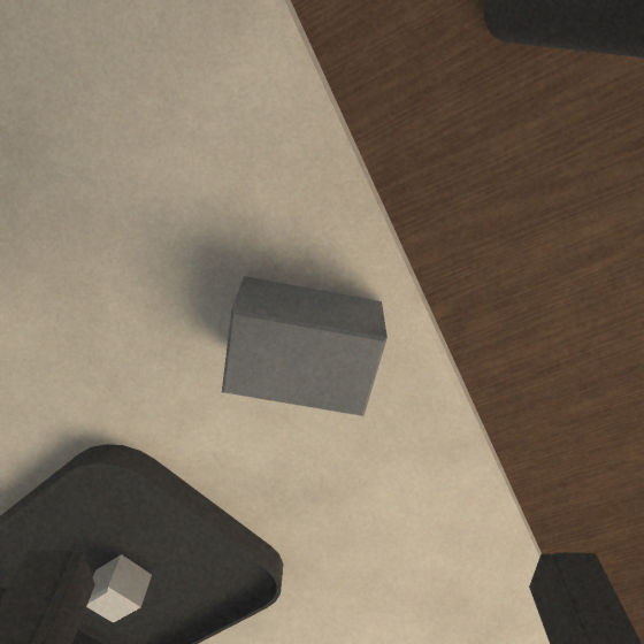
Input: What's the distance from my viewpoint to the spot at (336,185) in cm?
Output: That's 15.9 cm.
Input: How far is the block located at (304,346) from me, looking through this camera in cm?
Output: Maybe 15.8 cm.
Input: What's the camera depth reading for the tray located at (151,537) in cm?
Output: Depth: 23.7 cm.
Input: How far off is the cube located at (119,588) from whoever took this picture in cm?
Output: The camera is 23.1 cm from the cube located at (119,588).
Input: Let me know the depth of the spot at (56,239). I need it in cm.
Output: Roughly 17.0 cm from the viewpoint.
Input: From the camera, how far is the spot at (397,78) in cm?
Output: 80.5 cm.
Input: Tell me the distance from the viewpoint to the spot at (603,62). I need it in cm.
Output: About 78.7 cm.
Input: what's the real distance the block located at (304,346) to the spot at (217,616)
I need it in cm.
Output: My estimate is 18.3 cm.
